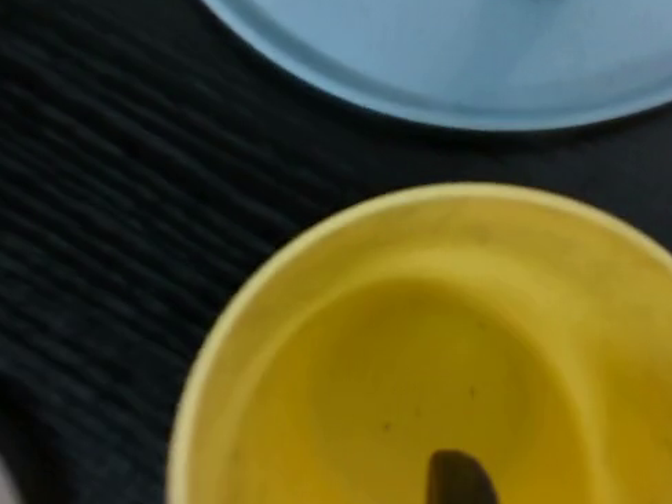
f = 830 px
The distance between the lens and the surface at column 110, row 295 is 214 mm.
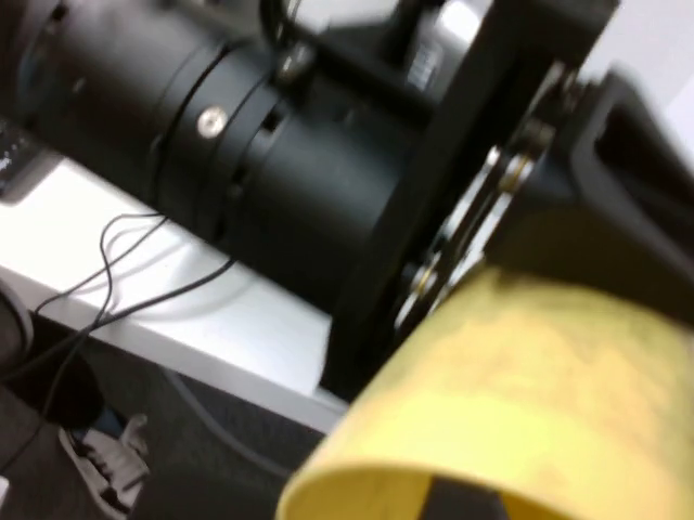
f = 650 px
The distance between the lens and the surface at column 39, row 490 is 1069 mm.
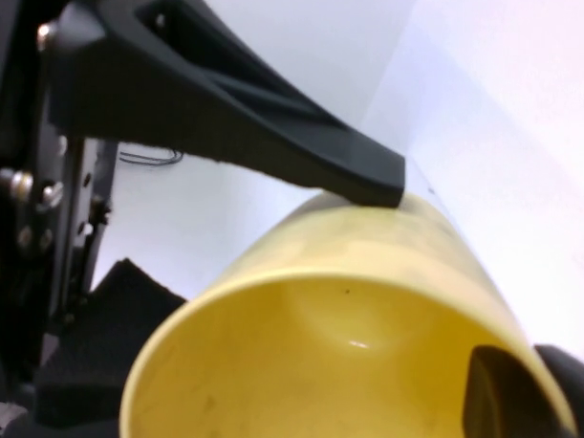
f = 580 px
The distance between the lens and the surface at column 281, row 7 is 620 mm.
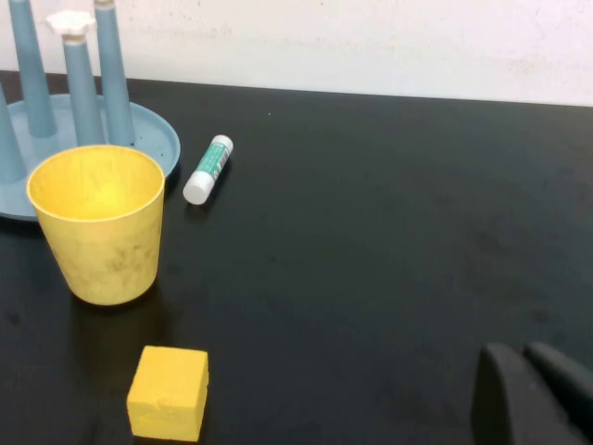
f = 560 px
The distance between the lens and the surface at column 34, row 146 is 514 mm.
